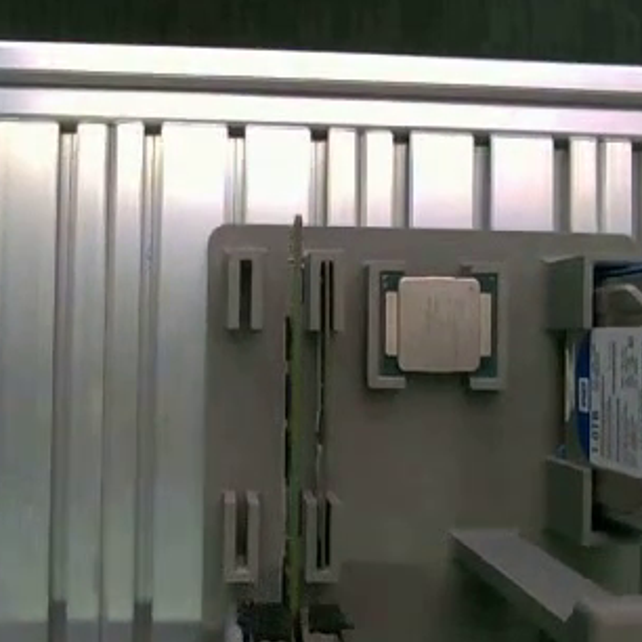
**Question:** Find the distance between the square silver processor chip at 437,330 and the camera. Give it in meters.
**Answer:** 0.375 m

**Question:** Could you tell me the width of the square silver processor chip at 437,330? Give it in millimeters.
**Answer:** 47 mm

